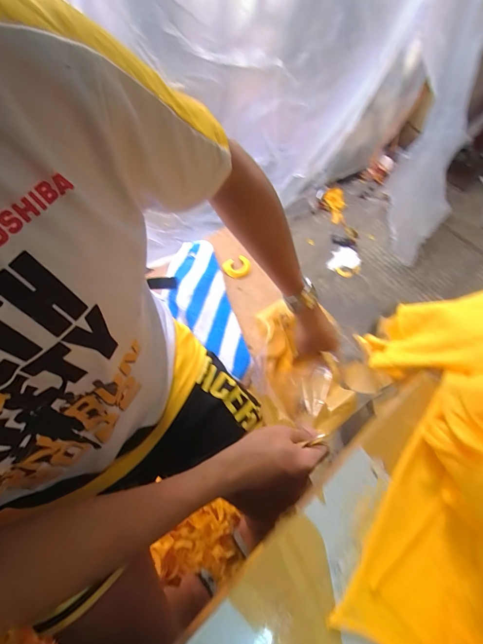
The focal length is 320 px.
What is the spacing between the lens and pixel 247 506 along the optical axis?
459mm

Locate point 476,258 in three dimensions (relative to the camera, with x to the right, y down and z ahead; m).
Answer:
(0.883, -0.238, 1.194)

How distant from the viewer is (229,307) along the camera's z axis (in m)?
0.61

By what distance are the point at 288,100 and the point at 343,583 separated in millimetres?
860

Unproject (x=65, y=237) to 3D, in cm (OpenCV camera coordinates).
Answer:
(-10.0, -4.8, 18.2)

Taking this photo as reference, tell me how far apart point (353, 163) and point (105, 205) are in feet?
4.68

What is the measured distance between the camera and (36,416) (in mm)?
229

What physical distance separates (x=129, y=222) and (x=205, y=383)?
274 millimetres

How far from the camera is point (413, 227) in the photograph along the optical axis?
1.13 metres

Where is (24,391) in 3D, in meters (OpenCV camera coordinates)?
(-0.138, 0.044, 0.202)

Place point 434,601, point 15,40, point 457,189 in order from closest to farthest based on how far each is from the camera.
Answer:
point 15,40, point 434,601, point 457,189

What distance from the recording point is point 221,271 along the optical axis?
0.64 m

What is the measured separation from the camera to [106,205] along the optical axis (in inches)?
7.80

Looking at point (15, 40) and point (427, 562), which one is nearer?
point (15, 40)

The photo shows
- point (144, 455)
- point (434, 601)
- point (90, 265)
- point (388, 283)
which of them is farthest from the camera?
point (388, 283)

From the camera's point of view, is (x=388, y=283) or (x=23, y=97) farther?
(x=388, y=283)

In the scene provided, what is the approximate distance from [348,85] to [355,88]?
24mm

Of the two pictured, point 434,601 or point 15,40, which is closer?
point 15,40

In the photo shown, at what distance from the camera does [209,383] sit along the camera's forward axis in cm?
44.8

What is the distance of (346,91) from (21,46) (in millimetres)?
848

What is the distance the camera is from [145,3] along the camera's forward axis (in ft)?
1.83

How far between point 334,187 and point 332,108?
1.914ft

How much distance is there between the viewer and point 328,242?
4.204 ft
